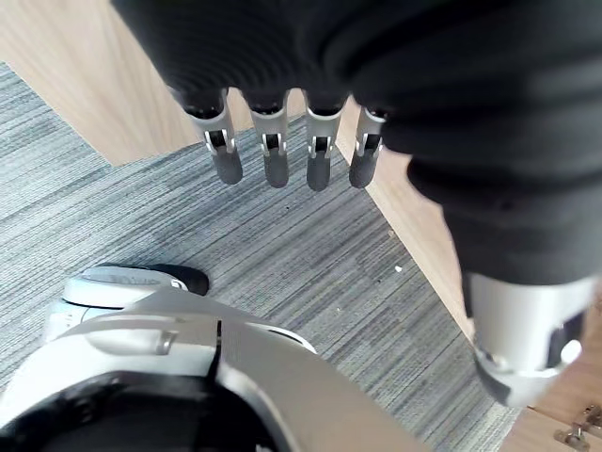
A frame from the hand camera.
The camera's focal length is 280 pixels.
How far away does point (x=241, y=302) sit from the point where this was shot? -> 57.3 cm.
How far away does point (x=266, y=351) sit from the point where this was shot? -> 9.0 cm.
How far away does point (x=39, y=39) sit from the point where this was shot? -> 24.1 cm.
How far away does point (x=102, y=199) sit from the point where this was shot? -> 53.9 cm.
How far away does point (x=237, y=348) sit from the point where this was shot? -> 8.9 cm.
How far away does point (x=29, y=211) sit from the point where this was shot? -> 50.8 cm.
